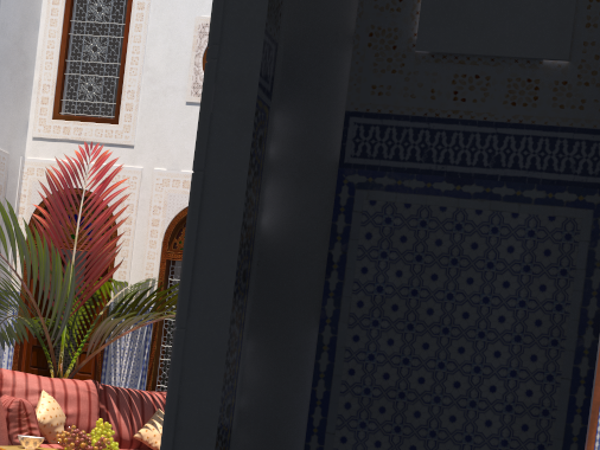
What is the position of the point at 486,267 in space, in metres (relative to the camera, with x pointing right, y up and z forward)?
(0.31, -0.07, 1.72)

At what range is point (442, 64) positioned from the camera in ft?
5.94

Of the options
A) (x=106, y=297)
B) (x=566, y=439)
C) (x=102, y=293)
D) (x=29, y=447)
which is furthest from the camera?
(x=102, y=293)

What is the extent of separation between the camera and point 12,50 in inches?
285

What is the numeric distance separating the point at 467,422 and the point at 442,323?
0.56ft

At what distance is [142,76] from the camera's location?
7264 mm

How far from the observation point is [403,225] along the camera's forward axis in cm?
178

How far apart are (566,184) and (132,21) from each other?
19.5ft

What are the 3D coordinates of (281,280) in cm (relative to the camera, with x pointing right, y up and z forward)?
(-3, -10, 183)

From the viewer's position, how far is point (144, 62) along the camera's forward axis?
7.28 metres

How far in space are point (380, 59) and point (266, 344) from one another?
1.70 ft

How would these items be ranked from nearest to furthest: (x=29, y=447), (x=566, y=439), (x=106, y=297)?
(x=566, y=439), (x=29, y=447), (x=106, y=297)

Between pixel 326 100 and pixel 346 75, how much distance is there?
5 cm

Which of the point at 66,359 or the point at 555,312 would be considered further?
the point at 66,359

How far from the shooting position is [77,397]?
5666mm

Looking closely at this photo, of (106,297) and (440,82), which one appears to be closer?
(440,82)

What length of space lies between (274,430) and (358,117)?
55cm

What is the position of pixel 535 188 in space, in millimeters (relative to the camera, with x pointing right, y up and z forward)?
(385, 61, 1724)

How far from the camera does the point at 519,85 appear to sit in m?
1.76

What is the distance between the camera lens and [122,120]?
7.24 meters

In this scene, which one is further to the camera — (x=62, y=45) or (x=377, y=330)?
(x=62, y=45)

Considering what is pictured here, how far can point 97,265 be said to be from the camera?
6.10 m

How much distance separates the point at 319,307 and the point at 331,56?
430mm
